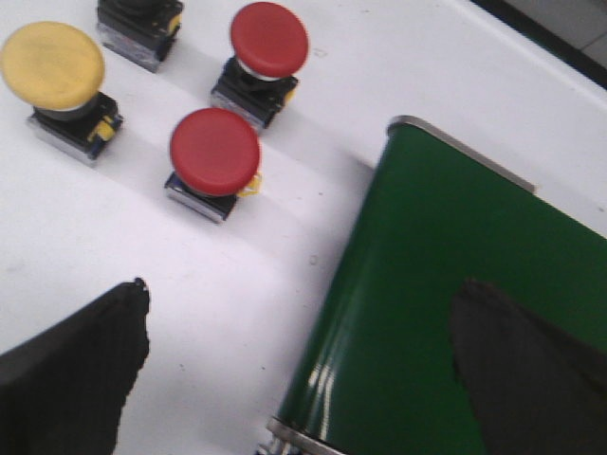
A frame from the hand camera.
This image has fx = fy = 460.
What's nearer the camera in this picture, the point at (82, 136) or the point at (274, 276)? The point at (82, 136)
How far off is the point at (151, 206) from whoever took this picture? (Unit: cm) 25.7 cm
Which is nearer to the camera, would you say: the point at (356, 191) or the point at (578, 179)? The point at (356, 191)
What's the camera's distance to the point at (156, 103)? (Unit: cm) 27.3 cm
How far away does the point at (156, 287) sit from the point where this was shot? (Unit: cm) 24.6 cm
